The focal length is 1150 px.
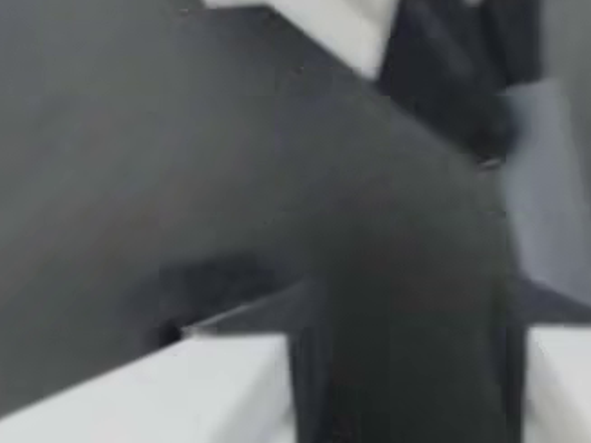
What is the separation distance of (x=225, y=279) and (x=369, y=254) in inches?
2.18

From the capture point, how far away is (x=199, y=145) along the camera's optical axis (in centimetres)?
48.4

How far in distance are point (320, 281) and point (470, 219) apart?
0.062 meters

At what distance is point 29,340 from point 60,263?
0.116ft

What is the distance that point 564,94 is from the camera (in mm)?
465

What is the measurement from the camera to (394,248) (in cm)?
43.8

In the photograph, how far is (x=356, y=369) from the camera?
41.1 cm

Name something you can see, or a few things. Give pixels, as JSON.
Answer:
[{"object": "tape", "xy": [553, 210]}]

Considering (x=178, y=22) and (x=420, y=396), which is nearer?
(x=420, y=396)

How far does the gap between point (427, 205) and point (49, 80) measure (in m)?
0.182

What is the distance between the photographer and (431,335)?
414 mm

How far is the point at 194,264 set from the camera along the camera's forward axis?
0.444m

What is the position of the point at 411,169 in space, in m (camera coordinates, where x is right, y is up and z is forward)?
(0.046, 0.021, 0.458)

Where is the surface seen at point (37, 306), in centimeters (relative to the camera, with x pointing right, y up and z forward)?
(-9.9, -3.3, 45.2)

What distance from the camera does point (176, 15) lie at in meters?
0.528

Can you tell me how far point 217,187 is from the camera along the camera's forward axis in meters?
0.470
